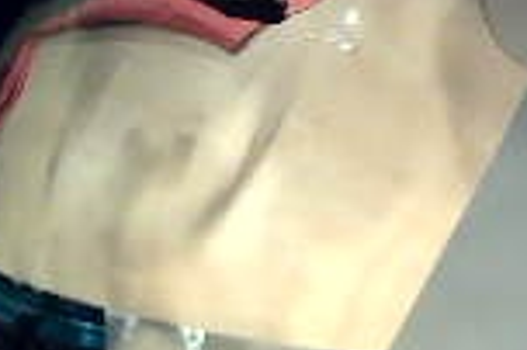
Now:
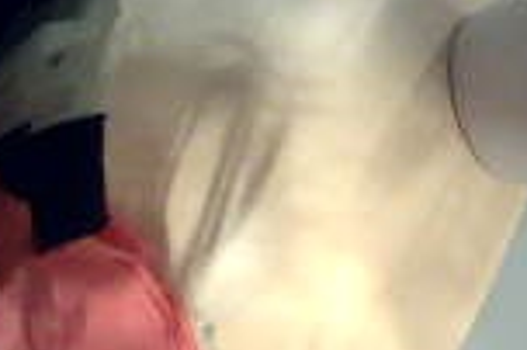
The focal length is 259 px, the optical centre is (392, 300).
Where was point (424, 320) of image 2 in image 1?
[465, 119]
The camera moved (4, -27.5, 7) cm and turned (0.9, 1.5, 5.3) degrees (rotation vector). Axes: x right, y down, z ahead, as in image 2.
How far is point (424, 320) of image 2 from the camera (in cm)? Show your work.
Same point in image 1: (465, 119)
Lens distortion: too large to triangulate
Depth by eye ~ 24.4 cm
